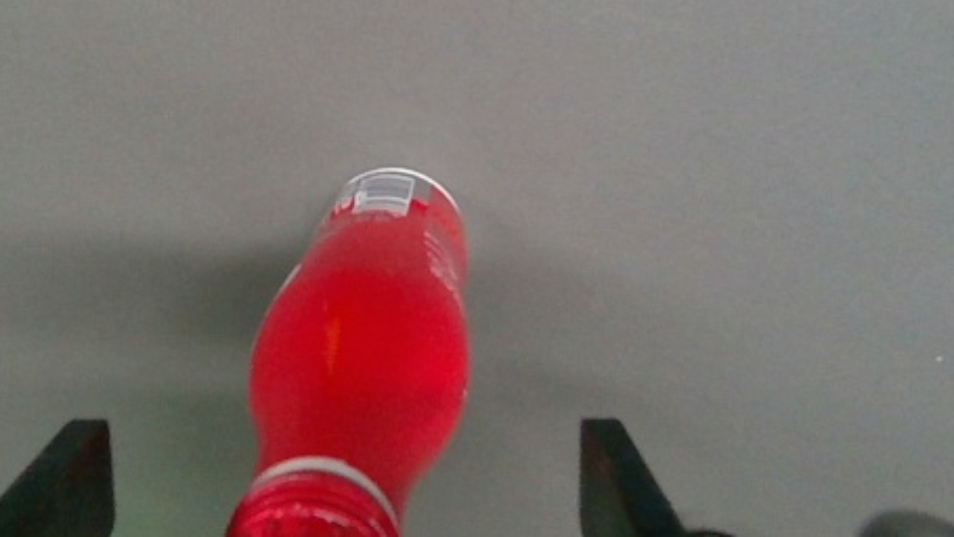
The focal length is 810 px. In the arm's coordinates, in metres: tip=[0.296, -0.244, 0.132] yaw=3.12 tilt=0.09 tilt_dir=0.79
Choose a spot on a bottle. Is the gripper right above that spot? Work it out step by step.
Bottle: at (359, 378)
Going straight down, the gripper lands at: (336, 436)
Gap right in the picture ~ 0.003 m
Gap up in the picture ~ 0.005 m
Picture right, in the arm's axes = (cos(yaw), sin(yaw)) = (cos(3.12), sin(3.12)) = (-1.000, 0.022)
Picture up, in the arm's axes = (-sin(yaw), cos(yaw)) = (-0.022, -1.000)
Move = gap right * picture right + gap up * picture up = 0.003 * (-1.000, 0.022) + 0.005 * (-0.022, -1.000) = (-0.003, -0.005) m
Target = tip + move = (0.296, -0.244) + (-0.003, -0.005) = (0.293, -0.249) m
Distance to move = sqrt((-0.003)**2 + (-0.005)**2) = 0.006 m
Lined up (within 0.02 m)? 0.006 < 0.02, so yes
